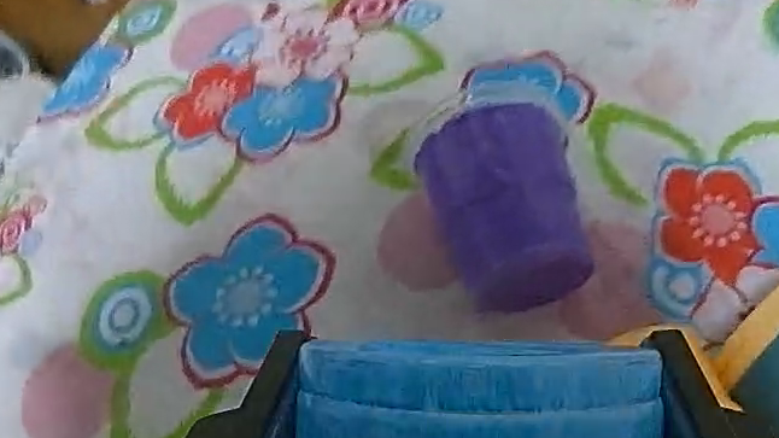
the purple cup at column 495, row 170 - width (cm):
6.0
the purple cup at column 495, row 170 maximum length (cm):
9.0
